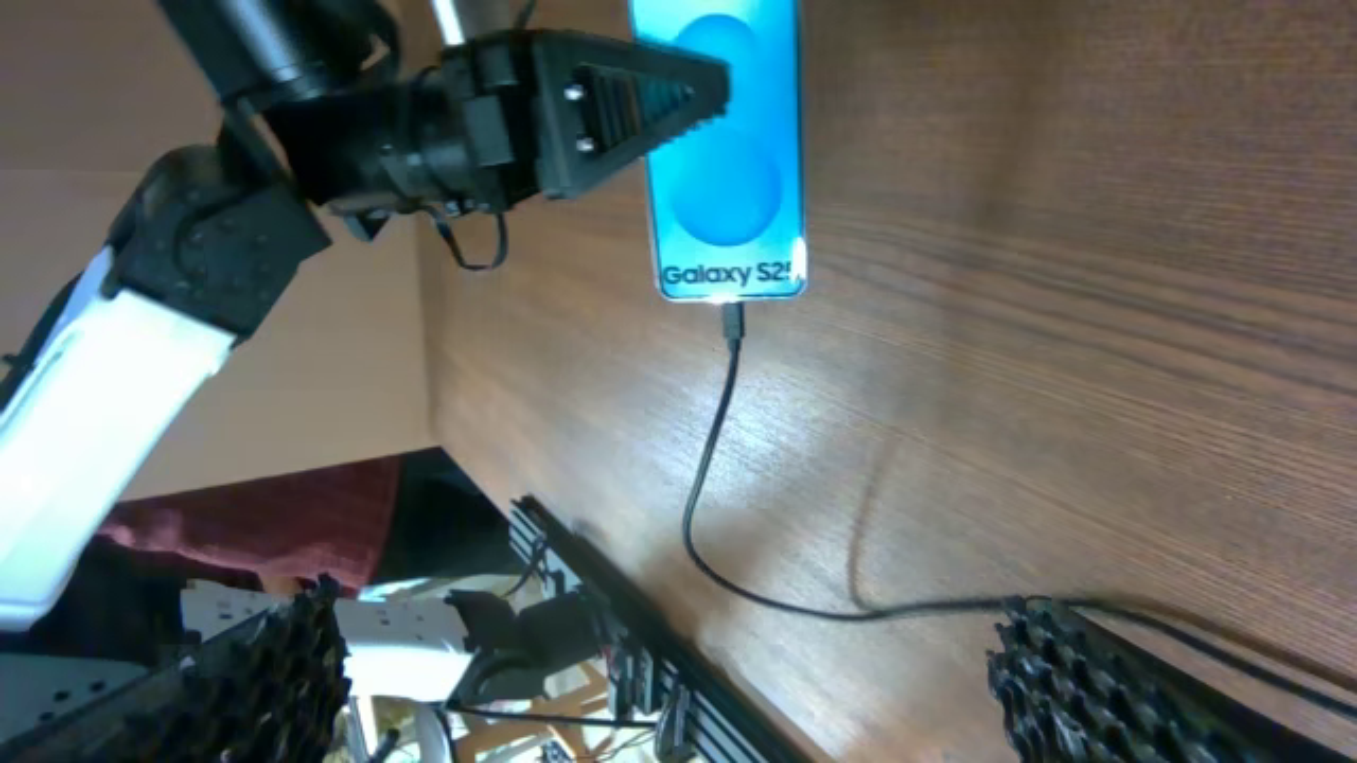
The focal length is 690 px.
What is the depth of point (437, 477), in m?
1.161
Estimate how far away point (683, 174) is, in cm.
30.5
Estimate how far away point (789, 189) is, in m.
0.297
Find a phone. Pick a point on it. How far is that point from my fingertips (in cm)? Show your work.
Where the fingertips would meet: pixel (671, 632), depth ≈ 9.5 cm
Phone: pixel (724, 172), depth ≈ 30.2 cm
Ahead = object depth - fingertip depth = 30.2 - 9.5 = 20.7 cm
Right of the fingertips ≈ 2.3 cm
Down from the fingertips ≈ -12.6 cm
Total distance = sqrt(ahead^2 + right^2 + down^2) = sqrt(20.7^2 + 2.3^2 + (-12.6)^2) = 24.3 cm
